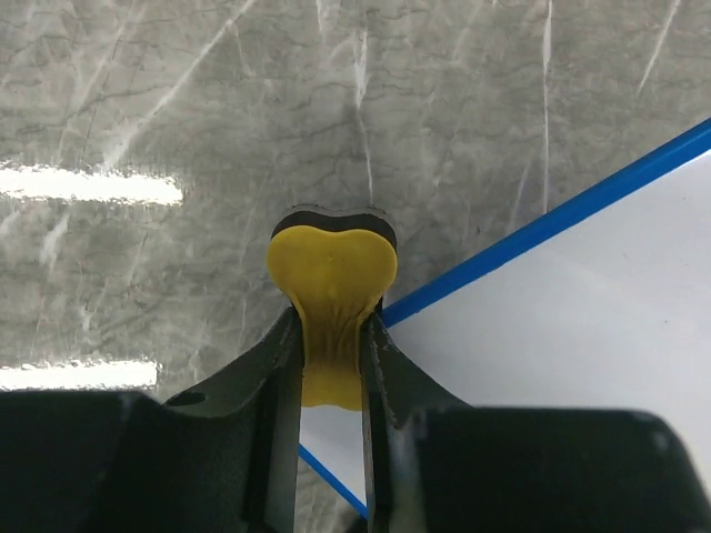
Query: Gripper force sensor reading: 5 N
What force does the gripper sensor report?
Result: 5 N
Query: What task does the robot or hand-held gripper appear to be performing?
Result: Grasping or placing a yellow and black item
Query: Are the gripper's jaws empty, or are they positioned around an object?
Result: Positioned around an object
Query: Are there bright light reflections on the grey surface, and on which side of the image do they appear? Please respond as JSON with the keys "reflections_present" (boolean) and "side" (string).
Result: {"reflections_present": true, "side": "left"}
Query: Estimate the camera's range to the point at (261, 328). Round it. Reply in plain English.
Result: I'd estimate 20 centimeters.
